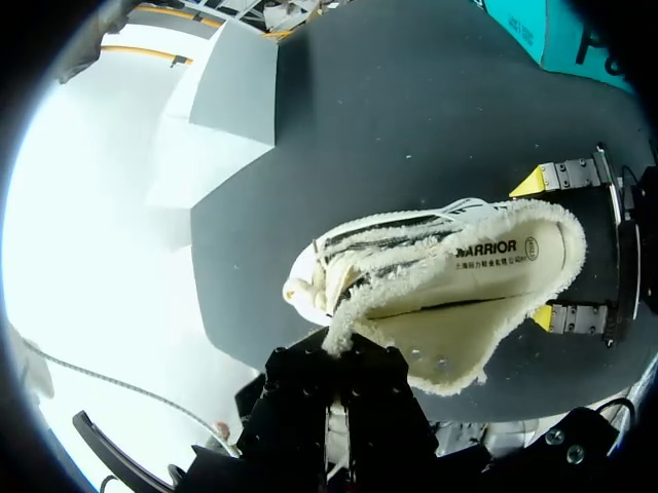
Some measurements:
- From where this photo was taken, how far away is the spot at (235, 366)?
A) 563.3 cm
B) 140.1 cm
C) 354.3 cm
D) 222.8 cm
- B
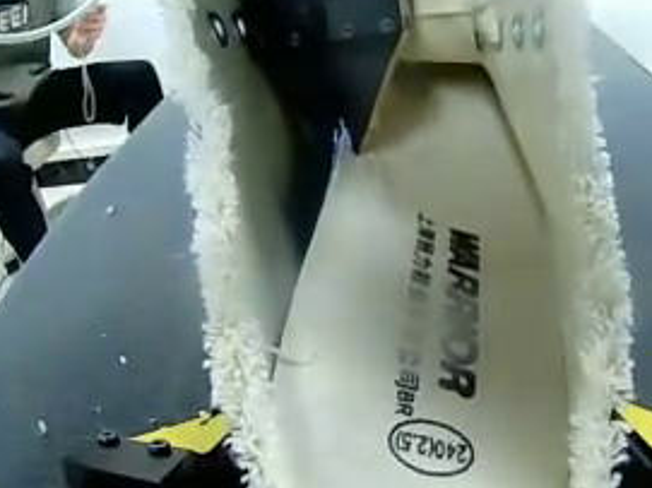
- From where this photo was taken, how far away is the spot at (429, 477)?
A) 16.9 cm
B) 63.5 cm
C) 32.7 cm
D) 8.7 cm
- D
